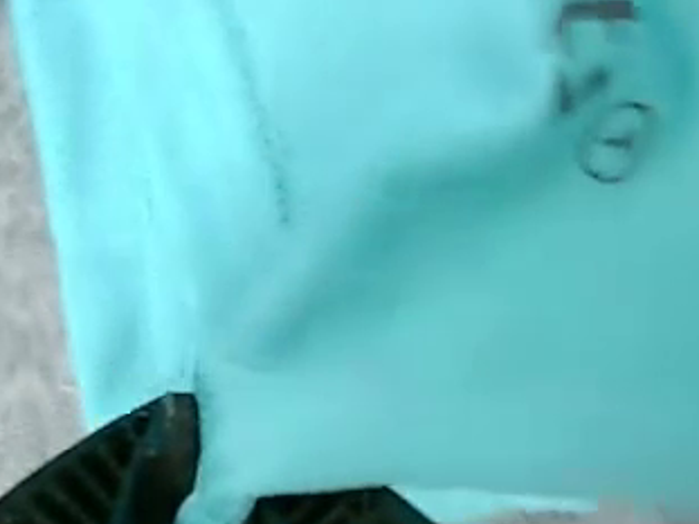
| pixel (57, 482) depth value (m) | 0.107 |
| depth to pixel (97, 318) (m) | 0.128 |
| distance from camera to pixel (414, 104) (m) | 0.122 |
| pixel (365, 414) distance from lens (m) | 0.125 |
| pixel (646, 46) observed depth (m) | 0.125 |
